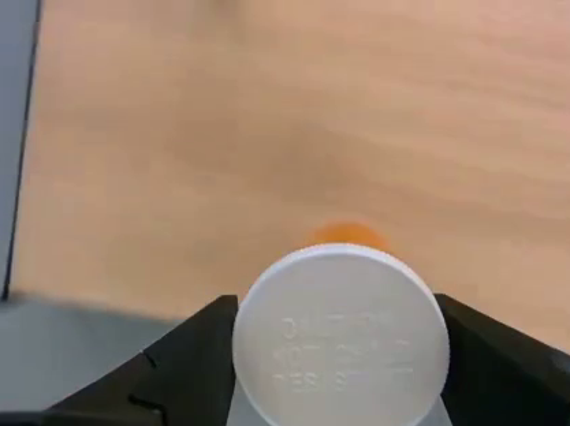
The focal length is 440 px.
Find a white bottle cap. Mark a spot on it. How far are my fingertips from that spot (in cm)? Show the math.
Where the fingertips would meet: pixel (344, 319), depth ≈ 10.9 cm
White bottle cap: pixel (341, 339), depth ≈ 8.8 cm
Forward = object depth − fingertip depth = 8.8 − 10.9 = -2.1 cm
Right of the fingertips ≈ -0.3 cm
Down from the fingertips ≈ 0.0 cm
Distance = √(forward² + right² + down²) = √((-2.1)² + (-0.3)² + 0.0²) = 2.1 cm
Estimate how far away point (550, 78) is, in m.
0.182
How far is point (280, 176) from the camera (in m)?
0.185
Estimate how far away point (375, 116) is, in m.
0.183
